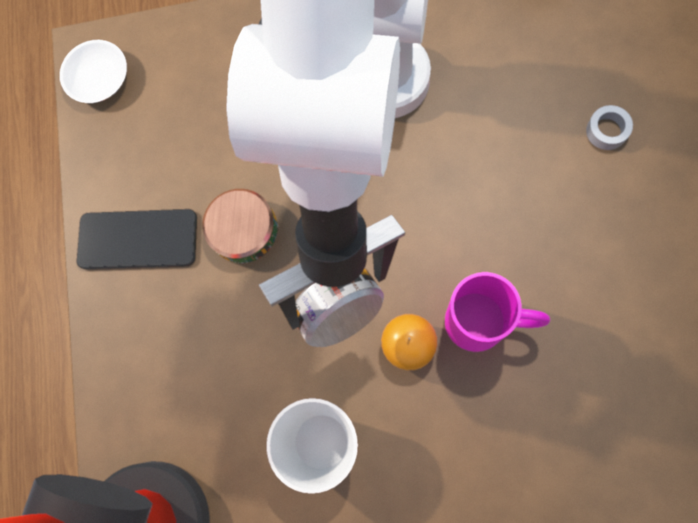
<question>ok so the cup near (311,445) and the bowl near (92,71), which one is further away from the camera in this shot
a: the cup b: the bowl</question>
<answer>b</answer>
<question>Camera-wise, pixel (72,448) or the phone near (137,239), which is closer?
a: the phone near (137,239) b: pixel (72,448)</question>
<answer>a</answer>
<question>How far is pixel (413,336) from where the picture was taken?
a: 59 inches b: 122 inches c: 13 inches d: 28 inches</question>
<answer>d</answer>
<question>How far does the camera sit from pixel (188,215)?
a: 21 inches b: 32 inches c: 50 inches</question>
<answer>b</answer>
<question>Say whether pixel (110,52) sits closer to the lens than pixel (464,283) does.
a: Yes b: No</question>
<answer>b</answer>
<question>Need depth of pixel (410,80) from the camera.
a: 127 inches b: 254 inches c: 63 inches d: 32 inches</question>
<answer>d</answer>
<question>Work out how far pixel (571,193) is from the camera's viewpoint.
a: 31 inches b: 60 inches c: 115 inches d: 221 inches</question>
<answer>a</answer>
